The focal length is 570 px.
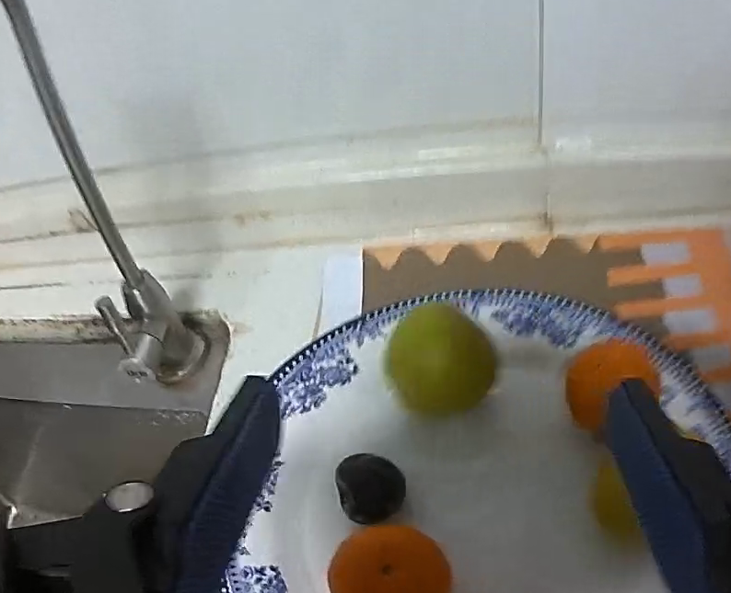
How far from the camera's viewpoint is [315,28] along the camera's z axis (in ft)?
0.890

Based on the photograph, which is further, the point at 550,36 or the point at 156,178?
the point at 156,178

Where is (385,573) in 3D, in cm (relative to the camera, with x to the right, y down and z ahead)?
(0.4, 9.0, 16.8)

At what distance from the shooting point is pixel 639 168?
299 millimetres

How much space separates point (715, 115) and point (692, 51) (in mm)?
48

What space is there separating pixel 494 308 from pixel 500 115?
0.112m

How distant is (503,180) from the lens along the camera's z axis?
12.33 inches

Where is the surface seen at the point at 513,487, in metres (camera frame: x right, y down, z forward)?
(0.057, 0.078, 0.214)

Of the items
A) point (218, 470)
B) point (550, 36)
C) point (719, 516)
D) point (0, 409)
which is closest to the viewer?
point (719, 516)

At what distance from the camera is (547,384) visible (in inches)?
9.54

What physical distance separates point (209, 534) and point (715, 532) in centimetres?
7.7

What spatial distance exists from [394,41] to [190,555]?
26.5 cm

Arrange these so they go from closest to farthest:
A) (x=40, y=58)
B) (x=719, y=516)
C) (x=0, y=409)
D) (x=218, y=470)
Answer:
(x=719, y=516) → (x=218, y=470) → (x=40, y=58) → (x=0, y=409)

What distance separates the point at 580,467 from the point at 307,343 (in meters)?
0.151

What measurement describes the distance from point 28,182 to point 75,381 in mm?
152

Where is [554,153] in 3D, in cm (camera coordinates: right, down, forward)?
(10.8, -8.2, 30.5)

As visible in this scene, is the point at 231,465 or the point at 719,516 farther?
the point at 231,465

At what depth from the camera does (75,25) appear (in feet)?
0.891

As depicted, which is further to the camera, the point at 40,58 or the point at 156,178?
the point at 156,178

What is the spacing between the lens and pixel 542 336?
0.843ft

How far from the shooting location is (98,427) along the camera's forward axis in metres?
0.298

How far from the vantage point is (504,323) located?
26.6 cm

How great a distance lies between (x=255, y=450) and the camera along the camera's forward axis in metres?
0.105
